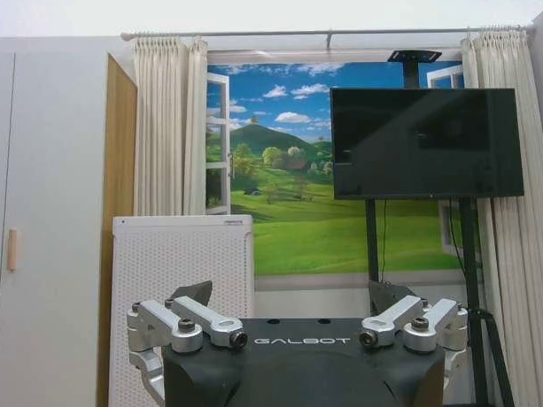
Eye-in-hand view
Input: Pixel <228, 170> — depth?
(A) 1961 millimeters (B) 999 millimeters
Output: A
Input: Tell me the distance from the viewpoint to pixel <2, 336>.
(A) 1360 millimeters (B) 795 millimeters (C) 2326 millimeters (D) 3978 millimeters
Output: A
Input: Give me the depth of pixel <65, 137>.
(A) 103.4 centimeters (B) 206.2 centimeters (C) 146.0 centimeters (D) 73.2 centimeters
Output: C
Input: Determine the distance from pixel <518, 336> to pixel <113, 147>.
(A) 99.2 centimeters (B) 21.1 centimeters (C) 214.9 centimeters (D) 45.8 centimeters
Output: C
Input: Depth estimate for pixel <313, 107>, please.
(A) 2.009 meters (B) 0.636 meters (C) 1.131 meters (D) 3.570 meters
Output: A
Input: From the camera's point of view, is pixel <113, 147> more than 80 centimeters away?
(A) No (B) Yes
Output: B
